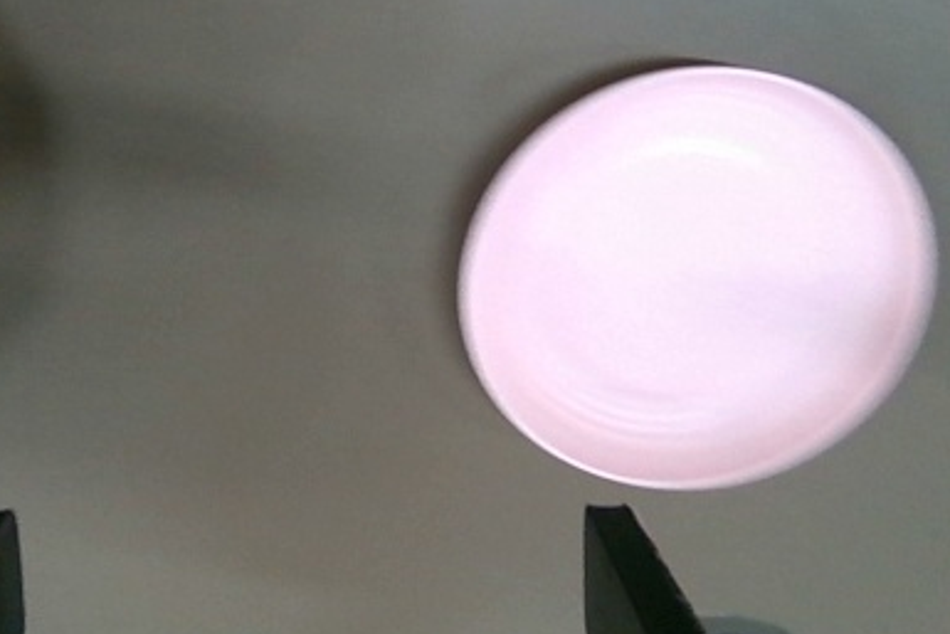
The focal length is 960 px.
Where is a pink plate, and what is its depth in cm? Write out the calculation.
Location: (697, 272)
Edge pixels: (462, 277), (933, 277)
Span in the image = 933 - 462 = 471 px
Physical span ≈ 20.6 cm
Distance = focal length * physical span / span in the image = 960 * 20.6 / 471 = 42.0 cm
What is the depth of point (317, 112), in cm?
41.9
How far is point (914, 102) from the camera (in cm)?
40.8
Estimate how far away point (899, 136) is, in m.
0.41
